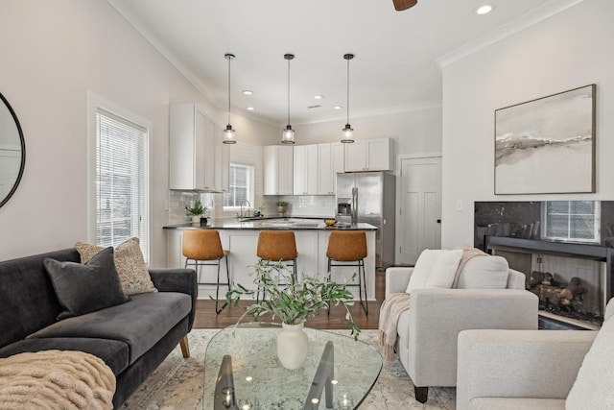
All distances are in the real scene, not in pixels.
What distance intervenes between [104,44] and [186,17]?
31.7 inches

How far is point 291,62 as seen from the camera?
14.4ft

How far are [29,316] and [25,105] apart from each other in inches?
51.9

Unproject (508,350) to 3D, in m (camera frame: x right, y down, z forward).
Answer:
(0.80, 0.58, 1.35)

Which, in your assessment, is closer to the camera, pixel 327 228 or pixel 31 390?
pixel 31 390

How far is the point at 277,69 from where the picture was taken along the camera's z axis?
461 cm

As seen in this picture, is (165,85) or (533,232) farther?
(165,85)

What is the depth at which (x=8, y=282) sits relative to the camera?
5.84 ft

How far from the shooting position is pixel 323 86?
5.29 m

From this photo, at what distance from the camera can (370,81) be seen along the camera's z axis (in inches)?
199

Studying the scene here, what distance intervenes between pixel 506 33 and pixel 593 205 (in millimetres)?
1916

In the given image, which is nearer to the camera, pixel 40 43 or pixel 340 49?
pixel 40 43

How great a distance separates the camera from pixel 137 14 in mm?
3279

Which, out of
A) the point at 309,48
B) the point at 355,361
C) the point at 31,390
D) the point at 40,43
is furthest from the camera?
the point at 309,48

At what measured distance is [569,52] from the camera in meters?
2.94

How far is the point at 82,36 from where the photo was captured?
2707mm

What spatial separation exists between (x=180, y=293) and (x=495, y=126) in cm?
346

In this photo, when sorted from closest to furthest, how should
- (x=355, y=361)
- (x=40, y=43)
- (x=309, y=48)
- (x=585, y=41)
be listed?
(x=355, y=361), (x=40, y=43), (x=585, y=41), (x=309, y=48)

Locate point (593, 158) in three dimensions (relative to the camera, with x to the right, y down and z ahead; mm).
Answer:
(2327, -374, 2758)

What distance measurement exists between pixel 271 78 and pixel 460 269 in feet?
12.4

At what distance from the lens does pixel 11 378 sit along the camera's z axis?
50.1 inches

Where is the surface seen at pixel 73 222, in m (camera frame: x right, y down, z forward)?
(-1.80, 0.13, 2.61)

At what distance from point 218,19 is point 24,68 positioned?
1773mm
